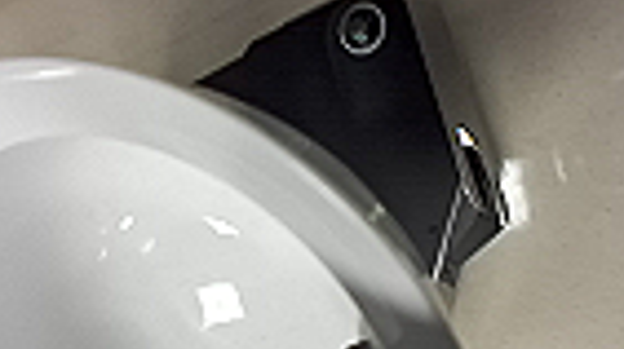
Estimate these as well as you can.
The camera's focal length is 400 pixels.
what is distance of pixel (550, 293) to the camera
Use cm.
It's 64.7 cm away.
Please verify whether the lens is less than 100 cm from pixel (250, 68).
yes
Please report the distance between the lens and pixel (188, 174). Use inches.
About 6.8 in.
